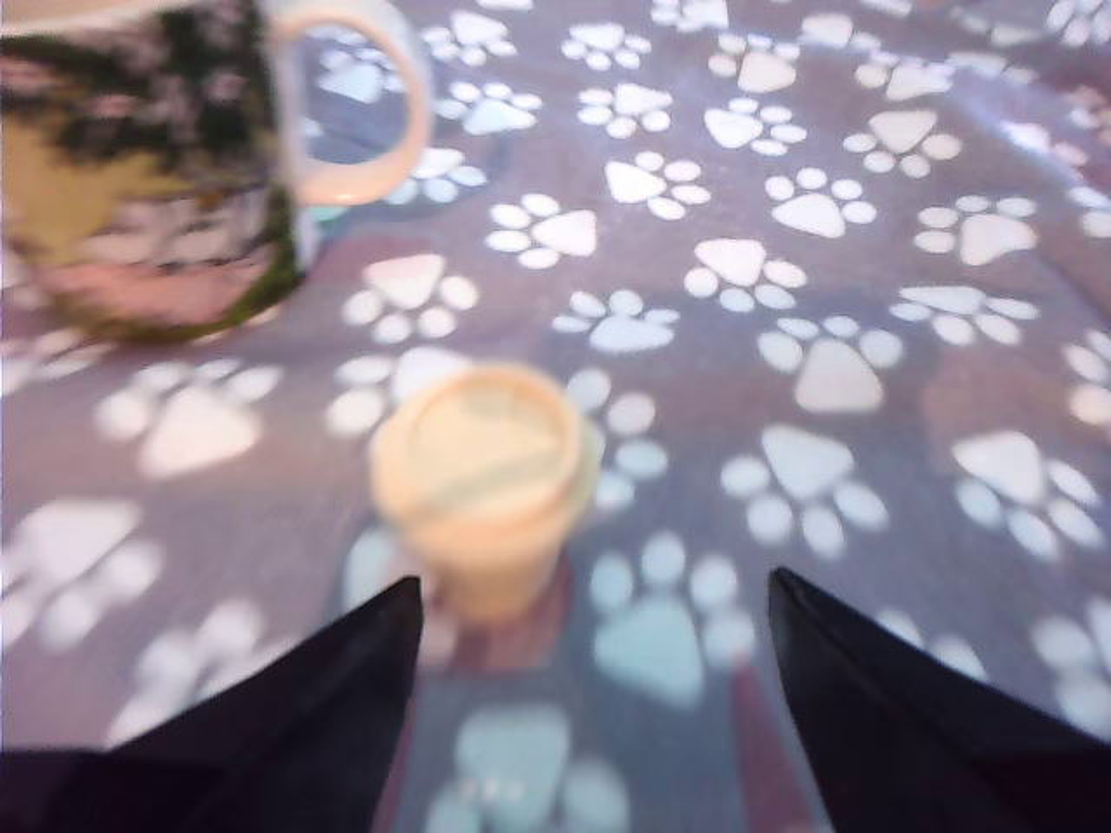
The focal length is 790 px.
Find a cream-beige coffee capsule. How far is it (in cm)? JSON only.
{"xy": [481, 478], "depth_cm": 12.3}
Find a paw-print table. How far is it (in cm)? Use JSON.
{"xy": [867, 261], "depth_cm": 21.8}
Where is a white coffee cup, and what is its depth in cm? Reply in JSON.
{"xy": [148, 165], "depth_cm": 15.4}
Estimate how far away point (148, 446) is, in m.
0.167
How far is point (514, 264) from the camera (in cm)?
21.2
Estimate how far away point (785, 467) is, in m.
0.174
